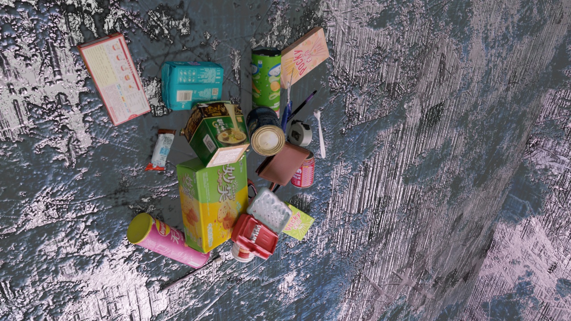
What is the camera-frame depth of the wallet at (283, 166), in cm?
108.4
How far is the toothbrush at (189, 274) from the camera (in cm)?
109.9
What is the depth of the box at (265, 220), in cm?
105.3
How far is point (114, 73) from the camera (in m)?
0.743
